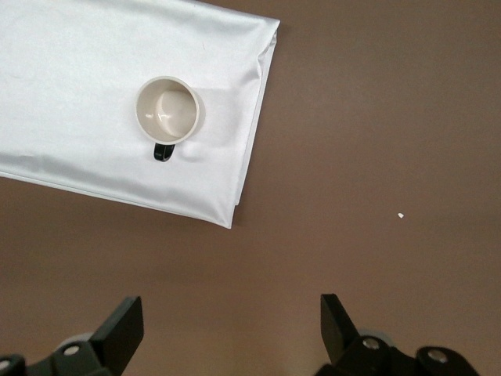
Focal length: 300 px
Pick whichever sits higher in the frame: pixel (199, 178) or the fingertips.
Pixel (199, 178).

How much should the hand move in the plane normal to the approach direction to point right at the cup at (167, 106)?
Left 12.9 cm, then up 15.9 cm.

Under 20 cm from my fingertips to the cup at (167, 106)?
No.

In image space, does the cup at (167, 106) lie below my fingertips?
No.

